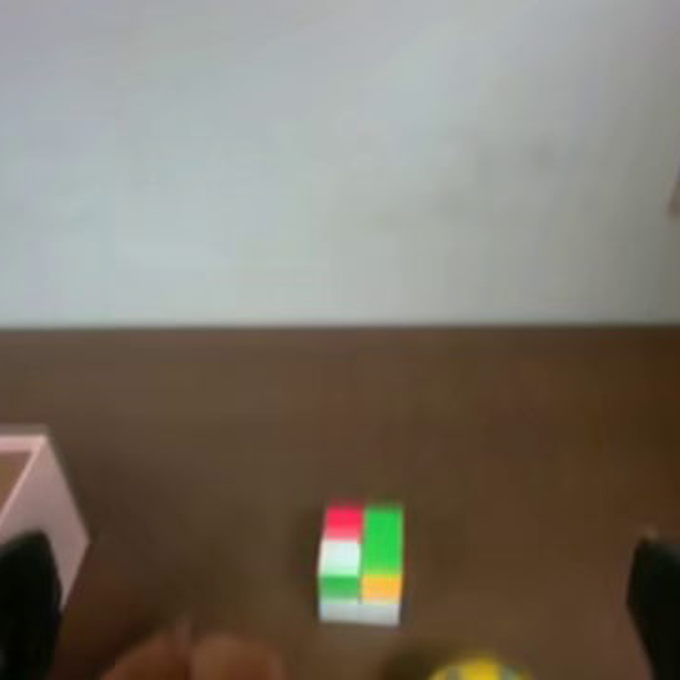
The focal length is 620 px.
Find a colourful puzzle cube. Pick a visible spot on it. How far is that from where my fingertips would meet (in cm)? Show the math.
Where the fingertips would meet: at (350, 562), depth ~ 9.5 cm
Colourful puzzle cube: at (363, 527), depth ~ 37.7 cm
Forward = object depth - fingertip depth = 37.7 - 9.5 = 28.2 cm
Right of the fingertips ~ 0.8 cm
Down from the fingertips ~ 8.2 cm
Total distance = sqrt(forward**2 + right**2 + down**2) = sqrt(28.2**2 + 0.8**2 + 8.2**2) = 29.4 cm
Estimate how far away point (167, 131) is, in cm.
55.4
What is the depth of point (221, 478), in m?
0.47
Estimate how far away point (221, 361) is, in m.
0.60
